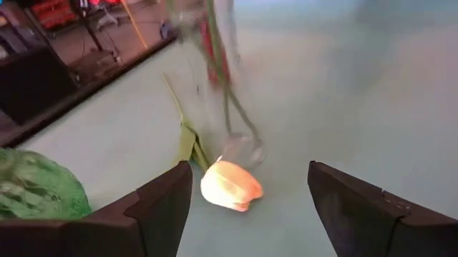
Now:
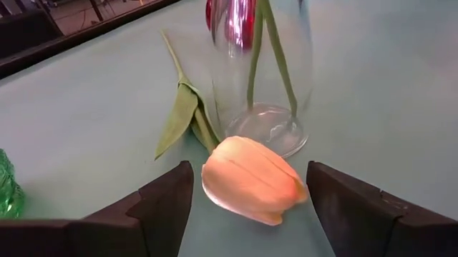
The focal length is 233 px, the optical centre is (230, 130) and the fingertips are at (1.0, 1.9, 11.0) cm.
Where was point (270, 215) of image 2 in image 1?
[240, 205]
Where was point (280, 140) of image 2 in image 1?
[247, 158]
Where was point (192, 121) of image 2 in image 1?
[193, 151]
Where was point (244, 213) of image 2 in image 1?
[225, 205]
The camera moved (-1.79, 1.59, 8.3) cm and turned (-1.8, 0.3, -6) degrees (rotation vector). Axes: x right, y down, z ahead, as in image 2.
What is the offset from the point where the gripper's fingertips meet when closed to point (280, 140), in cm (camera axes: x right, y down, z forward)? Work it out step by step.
Same point in image 1: (247, 158)
Lens distortion: small
Without the rotation = (247, 158) rotated by (1.8, -0.3, 6) degrees = (243, 152)
Shift in x = 243 − 280 = -37 px
Pixels from centre = 243 − 230 = 13 px
Depth = (focal length × move right − pixels from centre × move ahead) ÷ shift = (233 × (-1.79) − 13 × 8.3) ÷ (-37) = (-417.07 − 107.9) ÷ (-37) = -524.97 ÷ (-37) = 14.2 cm
Right of the camera = (x − centre x) × depth ÷ focal length = (280 − 230) × 14.2 ÷ 233 = 3.0 cm
Down from the camera = (y − centre y) × depth ÷ focal length = (140 − 130) × 14.2 ÷ 233 = 0.6 cm
Offset = (right, down, depth) − fingertips = (3.0, 0.6, 14.2) − (1.0, 1.9, 11.0) = (2.0, -1.3, 3.2) cm
Between the fingers? no
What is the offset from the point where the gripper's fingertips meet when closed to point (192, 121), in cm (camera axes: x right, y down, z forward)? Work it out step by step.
Same point in image 1: (193, 151)
Lens distortion: small
Without the rotation = (193, 151) rotated by (1.8, -0.3, 6) degrees = (190, 140)
Shift in y = 140 − 121 = 19 px
Pixels from centre = 140 − 130 = 10 px
Depth = (focal length × move down − pixels from centre × move ahead) ÷ shift = (233 × 1.59 − 10 × 8.3) ÷ 19 = (370.47 − 83) ÷ 19 = 287.47 ÷ 19 = 15.1 cm
Right of the camera = (x − centre x) × depth ÷ focal length = (192 − 230) × 15.1 ÷ 233 = -2.5 cm
Down from the camera = (y − centre y) × depth ÷ focal length = (121 − 130) × 15.1 ÷ 233 = -0.6 cm
Offset = (right, down, depth) − fingertips = (-2.5, -0.6, 15.1) − (1.0, 1.9, 11.0) = (-3.5, -2.5, 4.1) cm
Between the fingers? no
